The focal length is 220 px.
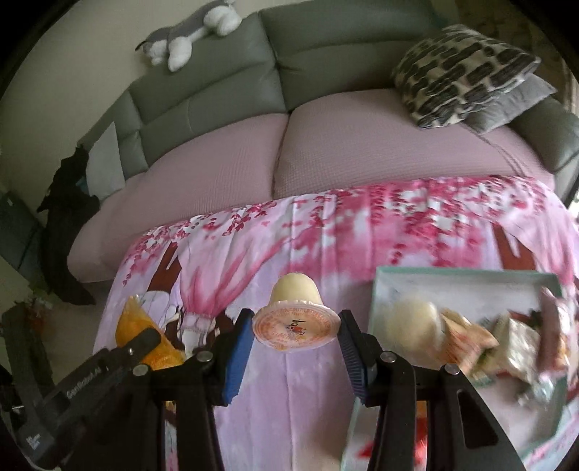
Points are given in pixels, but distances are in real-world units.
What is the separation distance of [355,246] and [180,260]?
1.008ft

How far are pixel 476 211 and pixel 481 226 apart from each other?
0.031 m

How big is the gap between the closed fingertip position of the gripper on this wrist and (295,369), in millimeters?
140

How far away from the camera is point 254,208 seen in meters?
0.404

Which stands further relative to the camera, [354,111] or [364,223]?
[354,111]

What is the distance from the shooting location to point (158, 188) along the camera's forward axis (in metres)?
0.642

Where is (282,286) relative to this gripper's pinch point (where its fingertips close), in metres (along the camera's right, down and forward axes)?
(-0.007, -0.019, -0.004)

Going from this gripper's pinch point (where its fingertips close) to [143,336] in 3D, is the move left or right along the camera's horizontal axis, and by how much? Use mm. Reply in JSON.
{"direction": "left", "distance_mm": 129}

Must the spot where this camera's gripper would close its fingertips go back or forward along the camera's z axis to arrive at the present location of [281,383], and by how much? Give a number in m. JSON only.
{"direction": "forward", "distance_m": 0.099}

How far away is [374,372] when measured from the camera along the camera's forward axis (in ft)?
0.225

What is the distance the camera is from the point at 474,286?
0.209m

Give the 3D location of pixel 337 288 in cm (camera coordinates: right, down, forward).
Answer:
(5.5, 4.0, 27.2)

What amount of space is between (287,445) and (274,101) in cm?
99.9

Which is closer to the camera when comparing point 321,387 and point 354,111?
point 321,387

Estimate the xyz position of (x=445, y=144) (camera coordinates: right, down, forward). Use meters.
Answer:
(0.322, -0.237, 0.347)

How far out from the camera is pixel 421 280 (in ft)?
0.748

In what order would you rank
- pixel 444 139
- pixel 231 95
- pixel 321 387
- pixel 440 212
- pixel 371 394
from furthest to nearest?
pixel 231 95, pixel 444 139, pixel 440 212, pixel 321 387, pixel 371 394

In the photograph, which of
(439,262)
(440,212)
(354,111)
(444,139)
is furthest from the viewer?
(354,111)

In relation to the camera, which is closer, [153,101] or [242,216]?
[242,216]

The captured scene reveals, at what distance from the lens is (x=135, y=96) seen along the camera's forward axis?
728mm

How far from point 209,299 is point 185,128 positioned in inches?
34.16

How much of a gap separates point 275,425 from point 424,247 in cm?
28.9

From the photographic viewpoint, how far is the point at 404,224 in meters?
0.290

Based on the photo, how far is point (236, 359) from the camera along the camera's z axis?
8.1cm

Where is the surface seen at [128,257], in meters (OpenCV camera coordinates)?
(-0.423, 0.004, 0.459)

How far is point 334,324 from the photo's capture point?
0.109 m

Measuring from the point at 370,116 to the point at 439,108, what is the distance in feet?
0.607
